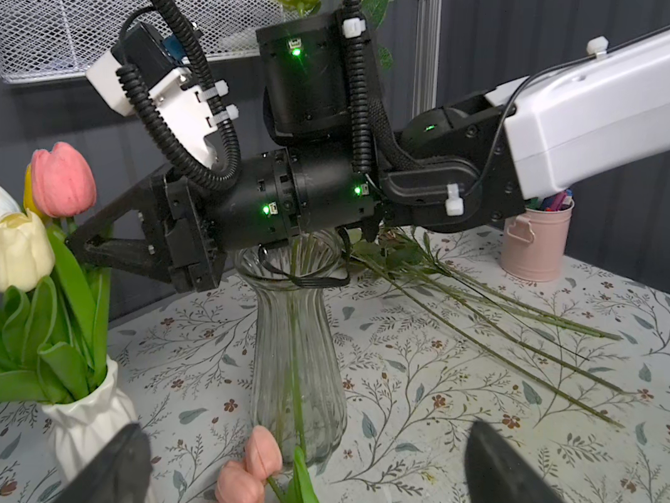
Query: Suppose the picture were reflected as in a mirror. Where would the white vase sit relative to the gripper, right or left?
Result: Right
Query: Compared with the right side of the image, does the left side show more or less of the white vase?
Result: More
